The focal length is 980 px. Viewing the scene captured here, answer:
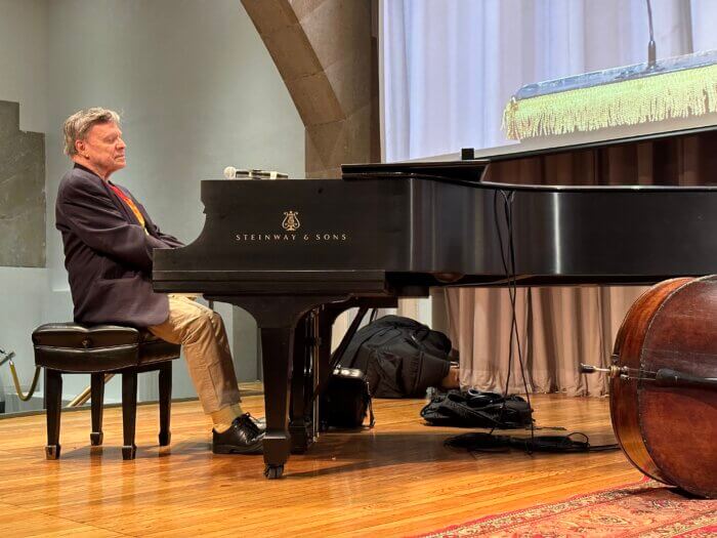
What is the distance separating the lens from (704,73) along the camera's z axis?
13.5ft

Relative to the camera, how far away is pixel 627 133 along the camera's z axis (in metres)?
4.85

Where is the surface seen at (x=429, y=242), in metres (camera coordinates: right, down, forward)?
(0.21, -0.08, 2.84)

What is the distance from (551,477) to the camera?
9.47 feet

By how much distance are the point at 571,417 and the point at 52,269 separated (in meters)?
5.37

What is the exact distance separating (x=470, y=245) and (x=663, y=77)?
72.3 inches

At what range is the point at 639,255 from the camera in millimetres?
3256

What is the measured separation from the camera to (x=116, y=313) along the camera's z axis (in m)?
3.33

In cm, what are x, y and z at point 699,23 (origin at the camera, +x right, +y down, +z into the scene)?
(162, -117, 466)

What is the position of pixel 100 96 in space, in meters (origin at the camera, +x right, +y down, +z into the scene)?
(-2.21, -1.47, 8.38)

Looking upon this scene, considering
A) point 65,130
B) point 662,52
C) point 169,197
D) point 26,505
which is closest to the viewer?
point 26,505

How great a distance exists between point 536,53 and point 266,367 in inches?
129

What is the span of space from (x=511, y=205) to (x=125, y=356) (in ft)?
4.49

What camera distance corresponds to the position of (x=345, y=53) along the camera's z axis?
259 inches

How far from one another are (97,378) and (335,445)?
3.03ft

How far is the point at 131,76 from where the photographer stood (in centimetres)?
820

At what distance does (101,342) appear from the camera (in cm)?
327

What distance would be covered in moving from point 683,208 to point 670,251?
0.49 feet

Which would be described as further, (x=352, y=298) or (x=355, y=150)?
(x=355, y=150)

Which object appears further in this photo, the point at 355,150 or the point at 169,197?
the point at 169,197

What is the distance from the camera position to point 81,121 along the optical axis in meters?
3.57

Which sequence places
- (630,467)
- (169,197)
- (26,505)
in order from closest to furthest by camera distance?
(26,505)
(630,467)
(169,197)

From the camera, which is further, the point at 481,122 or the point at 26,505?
the point at 481,122
